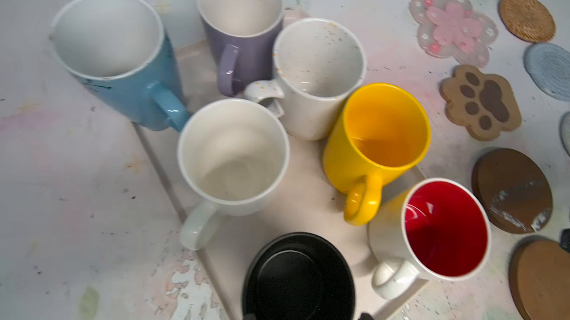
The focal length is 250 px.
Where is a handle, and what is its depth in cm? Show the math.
Location: (395, 273)
Opposite edges: (378, 294), (406, 260)
Apparent size = √((406 − 378)² + (294 − 260)²) = 44 px
Physical size ≈ 4.1 cm
Depth = focal length × physical size / apparent size = 250 × 4.1 / 44 = 23.3 cm
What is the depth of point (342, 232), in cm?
29.0
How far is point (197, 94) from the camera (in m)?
0.31
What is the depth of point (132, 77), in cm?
19.6
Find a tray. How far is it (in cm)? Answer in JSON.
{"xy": [311, 213], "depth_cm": 29.1}
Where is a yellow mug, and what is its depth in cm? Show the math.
Location: (355, 170)
Opposite edges: (335, 188), (412, 96)
Apparent size = √((412 − 335)² + (188 − 96)²) = 120 px
Physical size ≈ 11.7 cm
Depth = focal length × physical size / apparent size = 250 × 11.7 / 120 = 24.4 cm
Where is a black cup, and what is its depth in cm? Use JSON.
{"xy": [298, 290], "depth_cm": 25.9}
